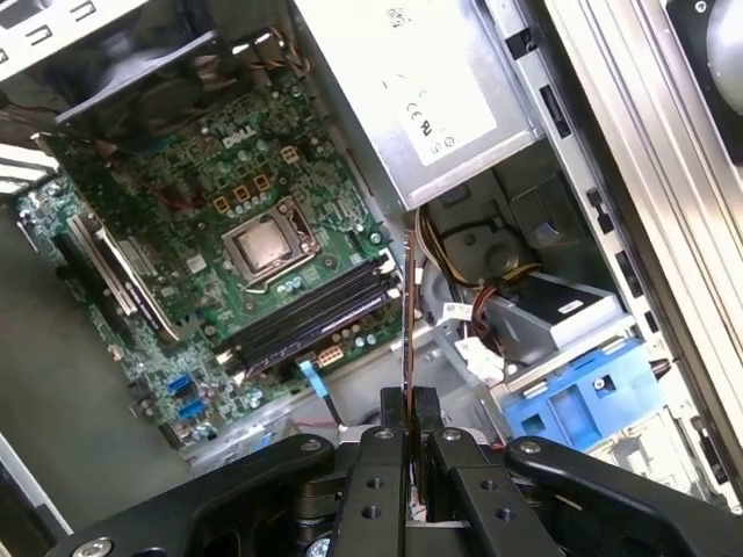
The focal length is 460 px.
i need the depth for the grey metal power supply box at 435,100
Give it in inches. -> 9.0 inches.
How long is the long black DIMM sockets at 311,319 from one end to the other? Give it in inches. -> 5.5 inches.
Depth of the green motherboard at 197,197 from the viewer? Give it in inches. -> 14.3 inches.
